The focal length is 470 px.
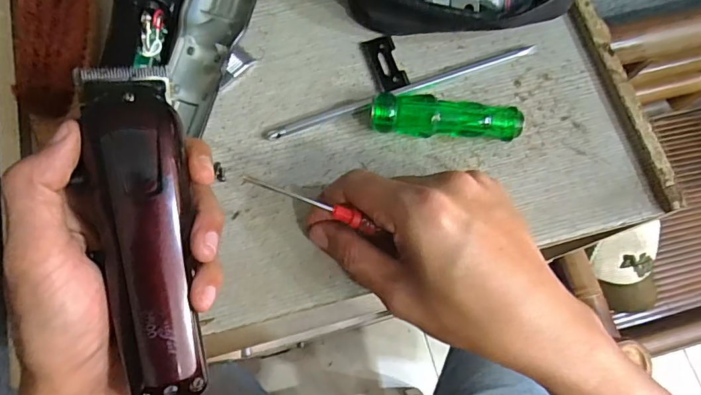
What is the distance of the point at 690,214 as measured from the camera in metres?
0.952

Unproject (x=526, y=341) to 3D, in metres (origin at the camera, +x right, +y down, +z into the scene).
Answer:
(0.083, 0.068, 0.222)

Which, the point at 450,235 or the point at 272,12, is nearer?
the point at 450,235

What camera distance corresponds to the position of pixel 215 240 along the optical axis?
23.3cm

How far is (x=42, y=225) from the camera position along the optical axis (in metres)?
0.199

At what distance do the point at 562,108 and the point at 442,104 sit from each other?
0.289ft

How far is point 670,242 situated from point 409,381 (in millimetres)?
613

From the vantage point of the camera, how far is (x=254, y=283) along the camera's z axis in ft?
0.920

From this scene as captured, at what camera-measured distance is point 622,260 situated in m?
0.803

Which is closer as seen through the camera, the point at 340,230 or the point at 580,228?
the point at 340,230

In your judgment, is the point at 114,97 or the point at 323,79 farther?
the point at 323,79

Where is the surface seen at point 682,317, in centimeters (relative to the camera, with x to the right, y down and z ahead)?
(64.0, 23.2, 90.9)

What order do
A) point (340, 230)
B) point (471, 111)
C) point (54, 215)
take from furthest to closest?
point (471, 111) → point (340, 230) → point (54, 215)

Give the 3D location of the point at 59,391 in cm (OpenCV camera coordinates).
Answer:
(-13.0, 8.7, 21.1)

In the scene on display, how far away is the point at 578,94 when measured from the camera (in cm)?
32.1

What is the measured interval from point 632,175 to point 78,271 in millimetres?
320

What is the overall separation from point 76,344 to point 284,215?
0.128m

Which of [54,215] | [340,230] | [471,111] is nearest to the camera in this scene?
[54,215]

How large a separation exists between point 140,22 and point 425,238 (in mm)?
219

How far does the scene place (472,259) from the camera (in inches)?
8.62

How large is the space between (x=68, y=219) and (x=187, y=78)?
0.126 m

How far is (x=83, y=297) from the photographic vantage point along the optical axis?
0.673 ft

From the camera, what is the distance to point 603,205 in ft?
0.977
